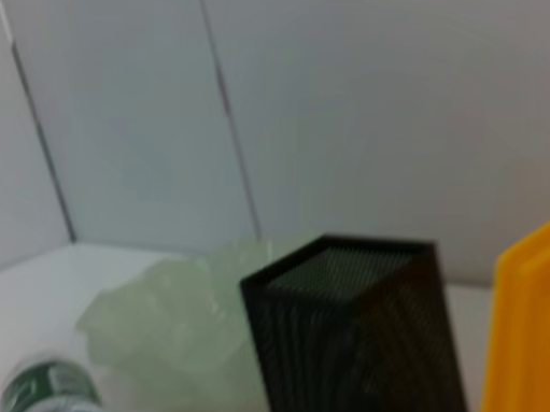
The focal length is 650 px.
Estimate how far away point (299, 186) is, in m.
0.619
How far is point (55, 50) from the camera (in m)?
0.848
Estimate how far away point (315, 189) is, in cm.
60.6
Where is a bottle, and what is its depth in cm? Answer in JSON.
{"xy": [50, 392], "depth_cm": 36.4}
